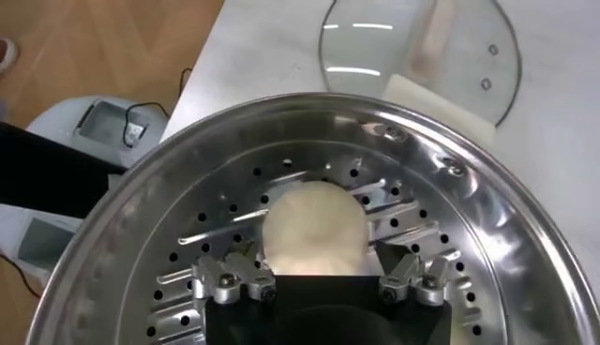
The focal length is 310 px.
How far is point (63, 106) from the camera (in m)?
0.968
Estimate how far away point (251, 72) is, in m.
0.429
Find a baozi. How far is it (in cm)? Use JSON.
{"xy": [314, 226], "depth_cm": 20.0}
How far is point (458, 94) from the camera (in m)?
0.427
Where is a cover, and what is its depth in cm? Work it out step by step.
Pixel: (412, 47)
Edges: (320, 63), (520, 63)
Span in the image = 520 - 320 = 200 px
Physical span ≈ 28.8 cm
Depth = focal length * physical span / span in the image = 310 * 28.8 / 200 = 44.6 cm
